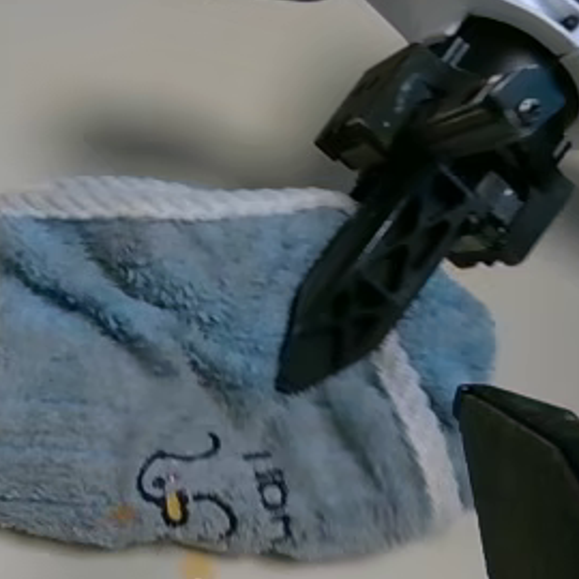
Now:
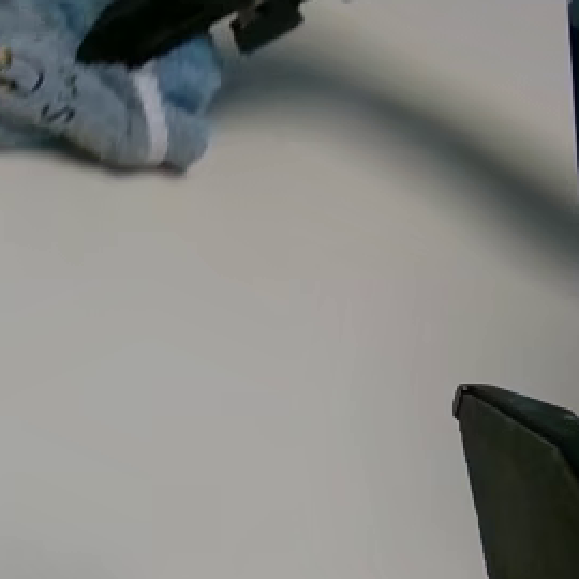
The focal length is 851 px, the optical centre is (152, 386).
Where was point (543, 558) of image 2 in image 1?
on the gripper
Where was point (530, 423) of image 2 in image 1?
on the gripper
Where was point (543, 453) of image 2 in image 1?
on the gripper
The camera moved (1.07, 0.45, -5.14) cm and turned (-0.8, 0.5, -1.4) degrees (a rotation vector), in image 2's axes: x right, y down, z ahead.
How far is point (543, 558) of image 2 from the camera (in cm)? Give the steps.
Match in image 1: it moves with the camera, so can't triangulate
Estimated depth ≈ 9.8 cm
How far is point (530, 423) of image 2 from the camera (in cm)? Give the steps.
Match in image 1: it moves with the camera, so can't triangulate
Estimated depth ≈ 10.5 cm
